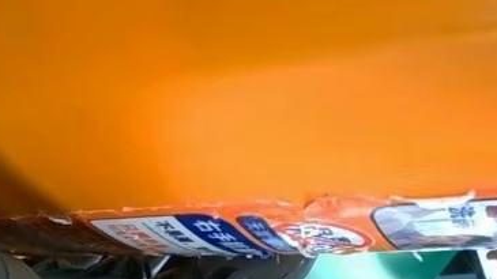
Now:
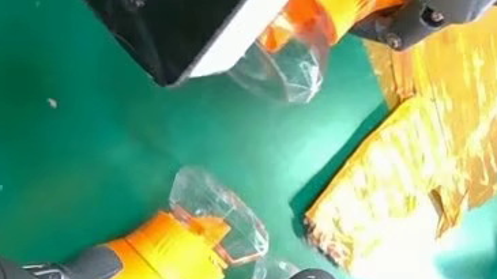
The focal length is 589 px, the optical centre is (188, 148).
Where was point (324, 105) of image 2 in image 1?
hidden
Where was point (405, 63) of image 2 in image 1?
hidden
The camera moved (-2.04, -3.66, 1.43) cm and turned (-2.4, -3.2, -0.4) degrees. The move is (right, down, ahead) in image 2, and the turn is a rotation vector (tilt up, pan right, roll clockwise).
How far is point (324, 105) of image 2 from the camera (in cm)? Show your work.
Match in image 1: hidden, so can't triangulate
Depth ~ 38.6 cm
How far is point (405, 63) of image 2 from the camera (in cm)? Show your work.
Match in image 1: hidden, so can't triangulate
Depth ~ 40.9 cm
